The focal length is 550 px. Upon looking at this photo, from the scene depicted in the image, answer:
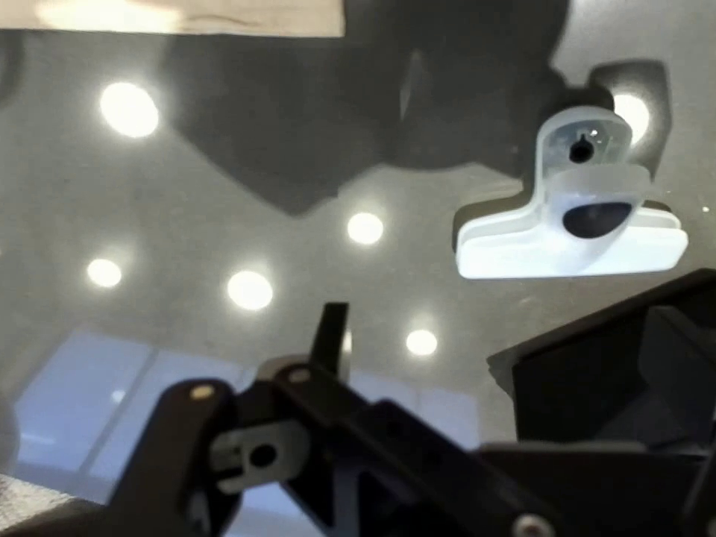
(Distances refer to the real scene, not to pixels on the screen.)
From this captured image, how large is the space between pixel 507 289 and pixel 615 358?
5.6 cm

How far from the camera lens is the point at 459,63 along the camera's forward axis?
0.636 feet

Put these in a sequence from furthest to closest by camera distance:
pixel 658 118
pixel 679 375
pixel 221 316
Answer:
pixel 221 316 → pixel 658 118 → pixel 679 375

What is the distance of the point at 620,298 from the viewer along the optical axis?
0.798 feet

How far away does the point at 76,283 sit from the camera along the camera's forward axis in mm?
301

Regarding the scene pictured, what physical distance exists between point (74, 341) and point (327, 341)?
25.4 centimetres

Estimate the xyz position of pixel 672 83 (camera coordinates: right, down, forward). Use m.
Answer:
(0.111, -0.065, 0.185)

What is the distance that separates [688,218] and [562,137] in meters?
0.073

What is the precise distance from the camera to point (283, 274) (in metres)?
0.270

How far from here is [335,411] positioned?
0.103 metres

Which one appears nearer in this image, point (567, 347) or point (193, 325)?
point (567, 347)

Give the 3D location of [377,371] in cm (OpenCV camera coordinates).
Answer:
(1.1, 5.7, 30.2)

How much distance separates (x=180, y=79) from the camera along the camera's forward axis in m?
0.219

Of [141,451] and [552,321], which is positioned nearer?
[141,451]

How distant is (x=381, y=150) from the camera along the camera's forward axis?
0.722 feet

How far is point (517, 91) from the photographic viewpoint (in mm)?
196

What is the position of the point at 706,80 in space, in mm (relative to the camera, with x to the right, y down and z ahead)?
(122, -66, 182)

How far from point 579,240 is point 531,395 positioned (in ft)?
0.293

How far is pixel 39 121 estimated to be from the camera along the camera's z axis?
0.243 metres

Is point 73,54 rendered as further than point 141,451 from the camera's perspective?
Yes

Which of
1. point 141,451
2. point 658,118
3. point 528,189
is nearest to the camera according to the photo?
point 141,451

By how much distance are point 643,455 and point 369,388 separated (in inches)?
8.91

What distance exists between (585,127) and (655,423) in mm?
112
